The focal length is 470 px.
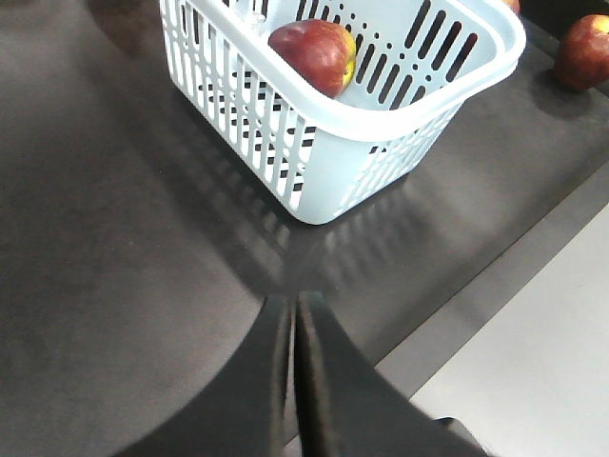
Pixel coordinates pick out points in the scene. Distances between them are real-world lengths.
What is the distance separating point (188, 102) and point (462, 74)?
0.25m

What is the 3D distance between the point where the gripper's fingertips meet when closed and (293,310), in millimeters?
162

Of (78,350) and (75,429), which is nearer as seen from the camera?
(75,429)

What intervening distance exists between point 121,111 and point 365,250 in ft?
0.83

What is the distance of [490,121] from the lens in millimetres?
513

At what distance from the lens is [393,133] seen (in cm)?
27.6

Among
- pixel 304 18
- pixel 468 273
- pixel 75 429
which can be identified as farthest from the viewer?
pixel 304 18

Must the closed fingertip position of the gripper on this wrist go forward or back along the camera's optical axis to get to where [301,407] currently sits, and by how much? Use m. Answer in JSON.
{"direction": "back", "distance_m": 0.027}

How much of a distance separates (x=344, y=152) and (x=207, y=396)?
23.9 centimetres

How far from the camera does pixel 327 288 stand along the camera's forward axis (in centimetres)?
36.4

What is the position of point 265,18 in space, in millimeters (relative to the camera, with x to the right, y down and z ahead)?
(-31, -205, 512)

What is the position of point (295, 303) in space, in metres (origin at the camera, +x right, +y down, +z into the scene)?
(0.000, 0.022, 0.108)

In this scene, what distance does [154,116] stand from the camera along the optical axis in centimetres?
43.5

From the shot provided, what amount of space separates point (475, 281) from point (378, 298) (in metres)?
0.09

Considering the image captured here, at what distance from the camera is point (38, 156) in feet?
1.27

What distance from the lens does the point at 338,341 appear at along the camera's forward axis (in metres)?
0.09

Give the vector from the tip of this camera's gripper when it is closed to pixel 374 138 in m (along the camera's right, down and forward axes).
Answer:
(0.047, -0.071, 0.154)

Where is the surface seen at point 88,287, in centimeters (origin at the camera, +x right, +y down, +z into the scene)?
(-14.3, 5.5, 32.9)

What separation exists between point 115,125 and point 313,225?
0.20 metres

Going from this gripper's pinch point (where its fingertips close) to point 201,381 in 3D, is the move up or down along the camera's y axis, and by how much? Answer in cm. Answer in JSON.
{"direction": "down", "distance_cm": 8.2}

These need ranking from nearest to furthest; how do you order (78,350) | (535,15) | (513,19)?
(78,350)
(513,19)
(535,15)

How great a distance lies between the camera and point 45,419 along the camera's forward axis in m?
0.28

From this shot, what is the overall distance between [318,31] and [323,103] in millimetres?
186

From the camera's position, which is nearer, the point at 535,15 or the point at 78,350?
the point at 78,350

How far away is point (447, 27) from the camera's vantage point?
383mm

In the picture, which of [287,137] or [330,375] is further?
[287,137]

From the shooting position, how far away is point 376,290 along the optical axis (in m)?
0.37
